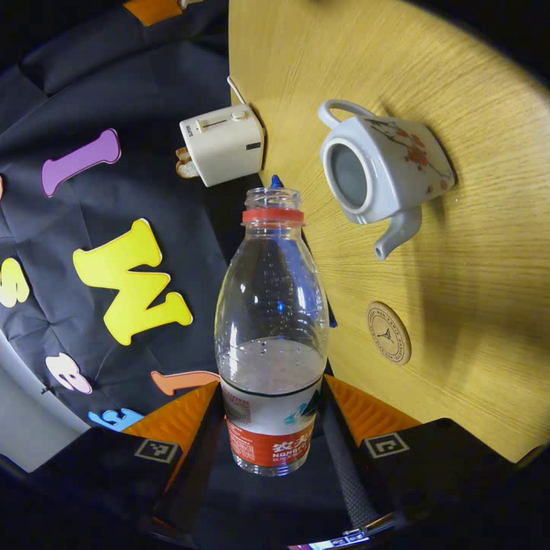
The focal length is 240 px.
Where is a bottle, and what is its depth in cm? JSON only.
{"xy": [272, 315], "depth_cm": 10.1}
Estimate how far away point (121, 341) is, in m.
0.633
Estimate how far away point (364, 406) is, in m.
0.097
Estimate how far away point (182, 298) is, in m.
0.620
